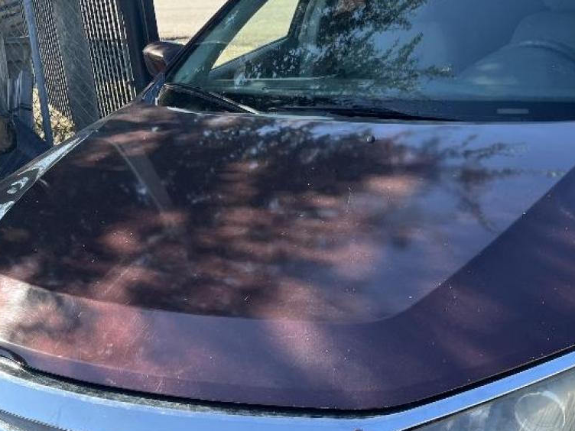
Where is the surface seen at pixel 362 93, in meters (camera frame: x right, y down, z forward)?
(0.24, -0.39, 2.85)

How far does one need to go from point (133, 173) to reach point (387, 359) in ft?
3.77

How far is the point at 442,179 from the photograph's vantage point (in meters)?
2.13

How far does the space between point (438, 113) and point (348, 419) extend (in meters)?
1.32

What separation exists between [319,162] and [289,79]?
0.87m

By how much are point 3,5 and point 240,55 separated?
14.6 ft

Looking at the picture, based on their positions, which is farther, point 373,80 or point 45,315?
point 373,80

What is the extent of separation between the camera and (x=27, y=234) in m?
2.21

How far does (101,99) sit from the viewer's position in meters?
6.50

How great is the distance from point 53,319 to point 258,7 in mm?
2153

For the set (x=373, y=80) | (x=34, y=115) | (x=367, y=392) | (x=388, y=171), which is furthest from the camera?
(x=34, y=115)

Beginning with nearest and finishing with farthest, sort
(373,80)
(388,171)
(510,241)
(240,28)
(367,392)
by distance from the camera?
1. (367,392)
2. (510,241)
3. (388,171)
4. (373,80)
5. (240,28)

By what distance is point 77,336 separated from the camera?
175cm

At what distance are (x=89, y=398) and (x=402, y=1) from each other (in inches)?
81.6

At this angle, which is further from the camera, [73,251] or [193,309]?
[73,251]

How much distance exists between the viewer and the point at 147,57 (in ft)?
12.1

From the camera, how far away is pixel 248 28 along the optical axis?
11.9 feet

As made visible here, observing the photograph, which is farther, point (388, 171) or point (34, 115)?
point (34, 115)

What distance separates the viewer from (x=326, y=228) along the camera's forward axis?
1.96 metres

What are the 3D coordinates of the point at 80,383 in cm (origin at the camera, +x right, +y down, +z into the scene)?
(-39, 32, 168)

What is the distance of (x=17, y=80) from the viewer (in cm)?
622

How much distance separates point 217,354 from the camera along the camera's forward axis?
5.30 ft

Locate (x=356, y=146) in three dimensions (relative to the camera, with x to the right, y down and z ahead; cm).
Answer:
(19, -19, 240)
